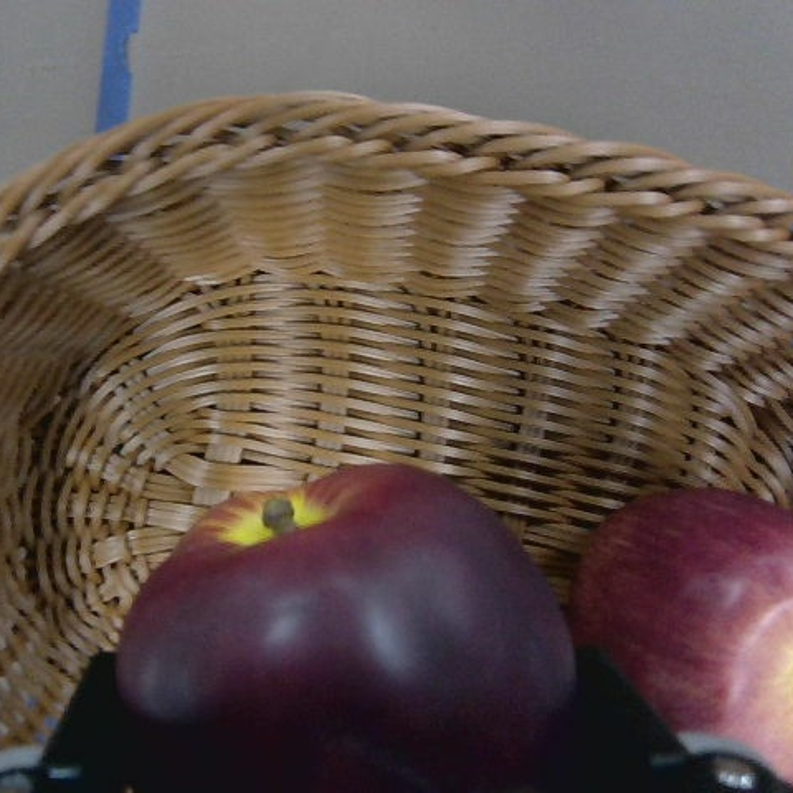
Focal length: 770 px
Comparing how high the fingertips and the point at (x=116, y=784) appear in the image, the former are higher.
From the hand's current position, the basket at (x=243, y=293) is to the left.
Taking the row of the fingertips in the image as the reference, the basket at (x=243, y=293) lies above it.
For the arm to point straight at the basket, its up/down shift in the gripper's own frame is 8cm up.
